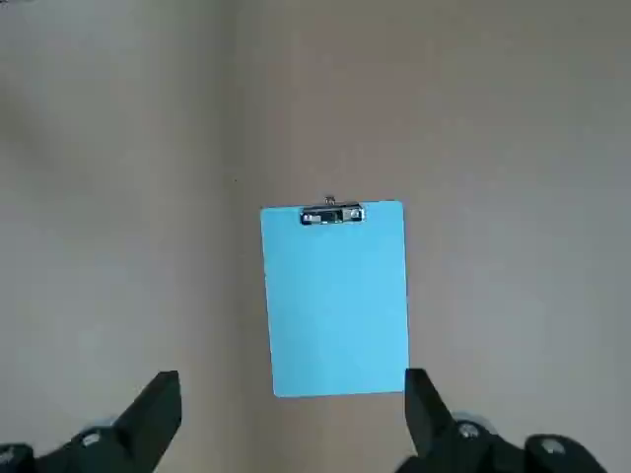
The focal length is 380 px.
* **pixel (497, 114) distance to camera:** 58 centimeters
* **pixel (203, 305) depth from viewpoint:** 61 centimeters
* **depth of pixel (471, 275):** 60 centimeters
